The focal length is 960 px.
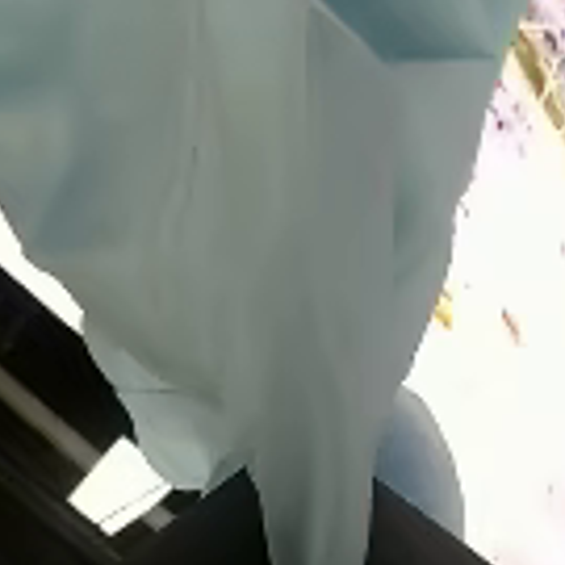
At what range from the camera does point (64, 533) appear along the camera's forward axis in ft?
1.57

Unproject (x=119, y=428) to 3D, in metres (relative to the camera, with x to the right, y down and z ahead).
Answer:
(-0.083, 0.074, 0.480)

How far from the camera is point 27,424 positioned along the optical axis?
1.564 ft

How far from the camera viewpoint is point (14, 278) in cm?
47.3

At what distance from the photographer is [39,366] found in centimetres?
47.6

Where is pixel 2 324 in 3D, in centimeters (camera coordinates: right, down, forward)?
(-14.0, 2.1, 47.4)

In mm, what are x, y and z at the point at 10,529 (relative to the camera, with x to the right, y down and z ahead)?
(-138, 125, 476)

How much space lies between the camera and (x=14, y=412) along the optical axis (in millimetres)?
476

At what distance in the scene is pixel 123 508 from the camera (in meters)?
0.48

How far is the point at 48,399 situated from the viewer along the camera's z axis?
477 mm

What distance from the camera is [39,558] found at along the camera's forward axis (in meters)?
0.48

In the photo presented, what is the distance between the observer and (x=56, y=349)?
1.562ft
